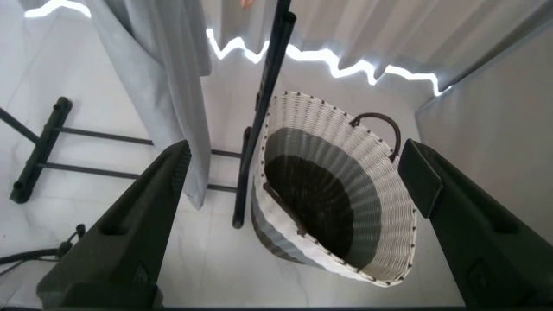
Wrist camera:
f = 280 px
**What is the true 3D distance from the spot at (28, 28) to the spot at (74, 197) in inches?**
31.4

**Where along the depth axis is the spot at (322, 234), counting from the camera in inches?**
39.8

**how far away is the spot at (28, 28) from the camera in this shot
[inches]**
46.4

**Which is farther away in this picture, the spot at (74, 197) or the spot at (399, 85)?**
spot at (399, 85)

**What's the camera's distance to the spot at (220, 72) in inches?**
49.5

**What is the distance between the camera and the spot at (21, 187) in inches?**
35.7

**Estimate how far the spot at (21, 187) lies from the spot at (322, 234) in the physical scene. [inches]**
40.1

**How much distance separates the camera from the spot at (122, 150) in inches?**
41.2

